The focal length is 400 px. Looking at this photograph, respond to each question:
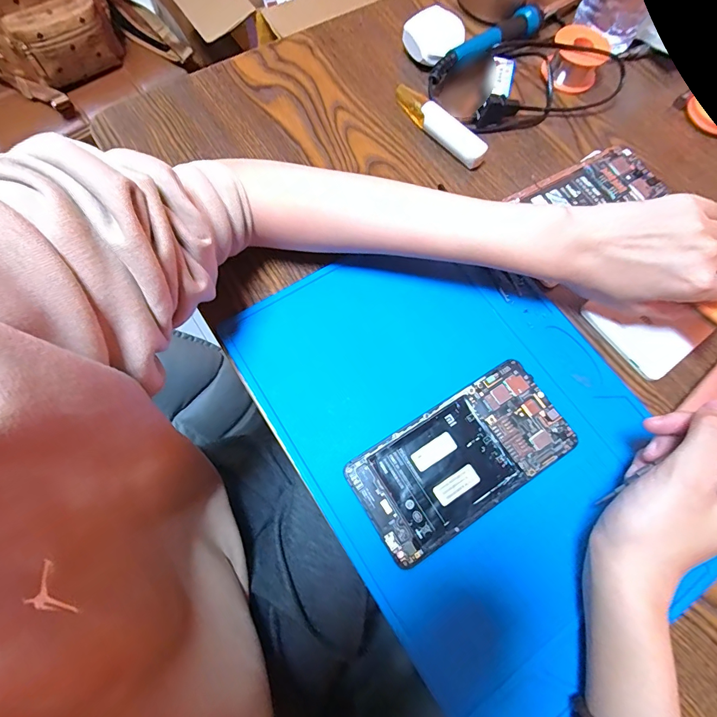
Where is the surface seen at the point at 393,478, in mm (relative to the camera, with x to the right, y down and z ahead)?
(23, 78, 259)

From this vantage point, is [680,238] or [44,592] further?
[680,238]

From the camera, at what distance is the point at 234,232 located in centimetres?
26.0

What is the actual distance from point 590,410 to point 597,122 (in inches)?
11.43

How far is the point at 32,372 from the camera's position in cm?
15.0

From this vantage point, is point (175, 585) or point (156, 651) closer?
point (156, 651)

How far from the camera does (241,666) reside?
1.067 ft

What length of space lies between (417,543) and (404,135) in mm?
342

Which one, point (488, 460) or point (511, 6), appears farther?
point (511, 6)

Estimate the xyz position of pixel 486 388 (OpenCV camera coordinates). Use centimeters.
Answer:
(9.0, 2.1, 27.9)

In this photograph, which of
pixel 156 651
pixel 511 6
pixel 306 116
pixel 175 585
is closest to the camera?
pixel 156 651

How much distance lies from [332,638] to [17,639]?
1.069ft

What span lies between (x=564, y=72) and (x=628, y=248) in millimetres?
265

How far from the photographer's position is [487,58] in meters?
0.369

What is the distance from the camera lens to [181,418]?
587 millimetres

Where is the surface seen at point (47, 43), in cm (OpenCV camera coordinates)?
(-54.2, -55.0, 69.0)

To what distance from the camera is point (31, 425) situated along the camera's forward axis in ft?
0.523

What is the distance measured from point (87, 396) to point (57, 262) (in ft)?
0.190

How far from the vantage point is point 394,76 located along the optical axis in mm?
391

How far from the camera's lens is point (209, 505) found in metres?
0.402

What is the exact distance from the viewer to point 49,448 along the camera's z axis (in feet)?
0.582

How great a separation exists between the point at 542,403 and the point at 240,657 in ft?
1.050

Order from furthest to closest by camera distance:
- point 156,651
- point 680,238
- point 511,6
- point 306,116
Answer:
point 511,6, point 306,116, point 156,651, point 680,238
